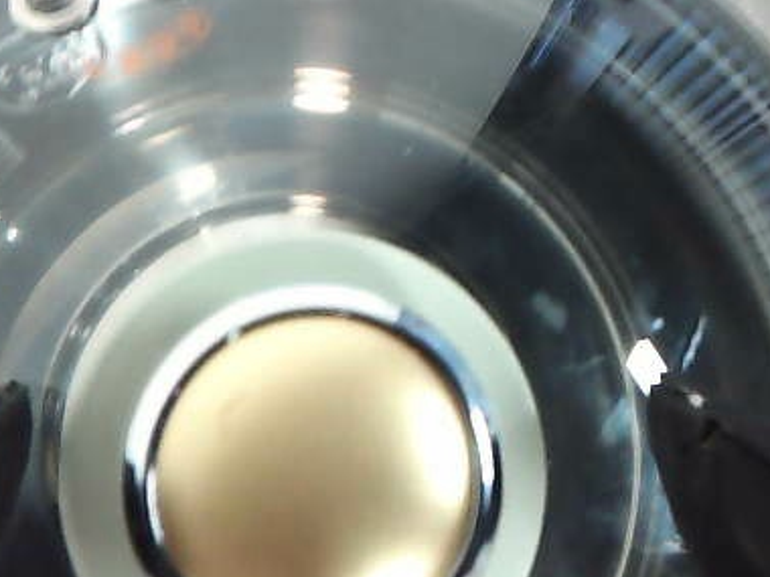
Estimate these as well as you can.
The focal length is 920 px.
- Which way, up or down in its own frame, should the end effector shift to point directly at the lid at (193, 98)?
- up
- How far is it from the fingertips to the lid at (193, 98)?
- 91 mm
